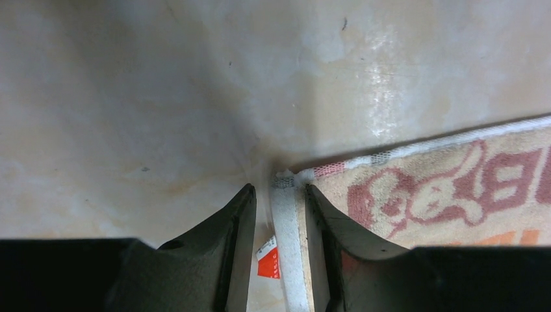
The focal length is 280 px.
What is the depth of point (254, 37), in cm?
12.0
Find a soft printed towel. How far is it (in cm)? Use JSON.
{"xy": [454, 190], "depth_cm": 17.1}
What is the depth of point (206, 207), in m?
0.155
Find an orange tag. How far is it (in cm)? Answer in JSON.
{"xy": [266, 253], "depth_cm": 17.1}
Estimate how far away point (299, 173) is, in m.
0.152
